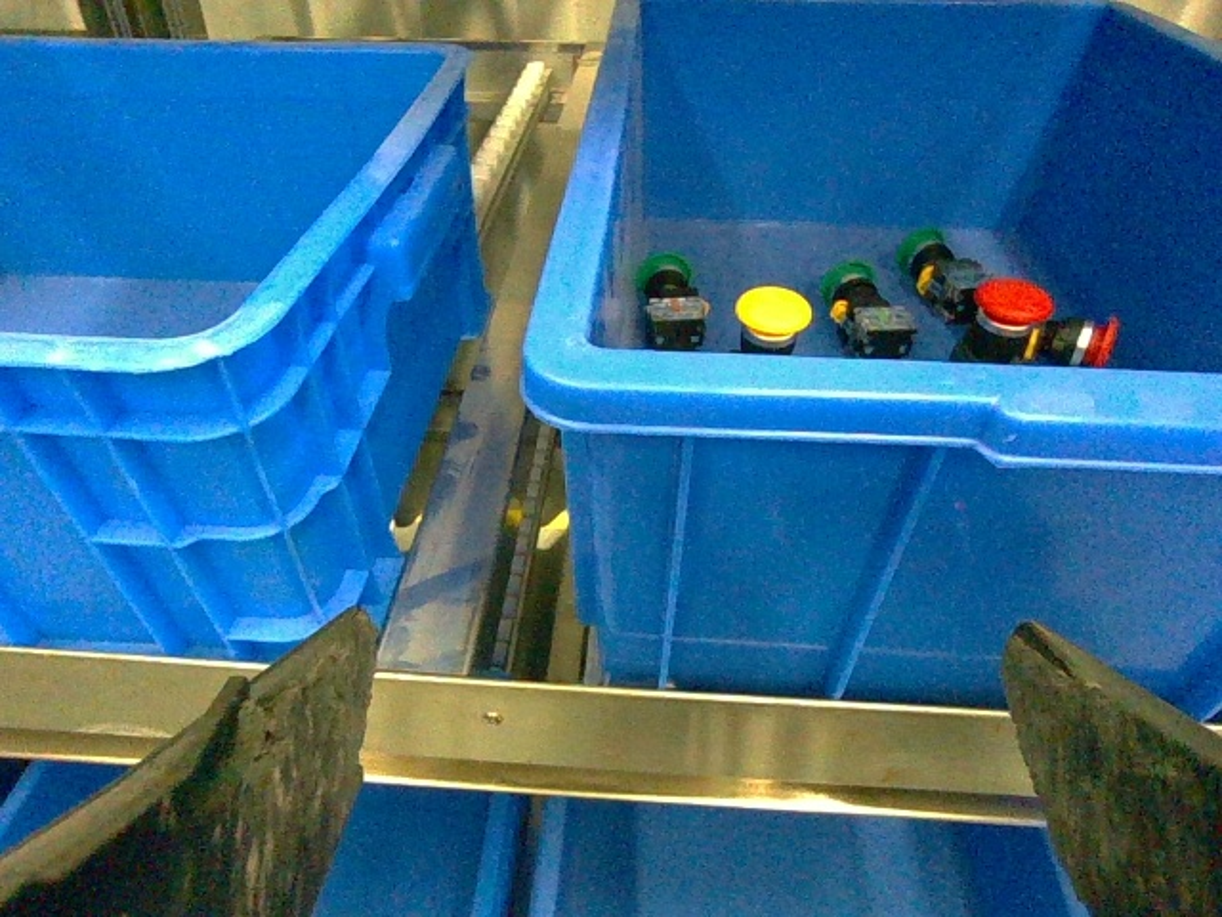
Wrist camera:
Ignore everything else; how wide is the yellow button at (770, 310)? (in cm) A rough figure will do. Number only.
4
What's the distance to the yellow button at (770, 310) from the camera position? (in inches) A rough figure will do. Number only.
17
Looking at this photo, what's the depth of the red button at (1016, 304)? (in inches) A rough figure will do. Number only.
18
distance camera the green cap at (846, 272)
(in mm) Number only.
531
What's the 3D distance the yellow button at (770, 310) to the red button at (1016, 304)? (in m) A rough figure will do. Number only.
0.15
